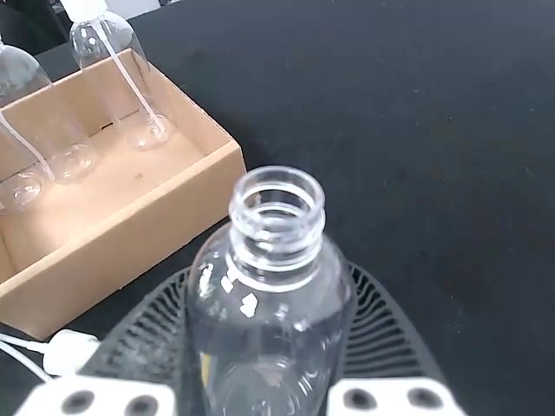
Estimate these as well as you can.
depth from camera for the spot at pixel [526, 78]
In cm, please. The camera is 28.4 centimetres from the spot at pixel [526, 78].
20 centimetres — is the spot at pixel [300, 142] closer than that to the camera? No.
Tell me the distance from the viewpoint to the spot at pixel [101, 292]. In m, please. 0.221 metres, roughly.
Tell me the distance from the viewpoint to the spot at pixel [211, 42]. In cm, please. I'd say 35.7 centimetres.
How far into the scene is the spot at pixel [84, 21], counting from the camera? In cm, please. Roughly 23.2 centimetres.
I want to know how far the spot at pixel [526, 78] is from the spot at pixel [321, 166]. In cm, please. The distance is about 16.6 centimetres.
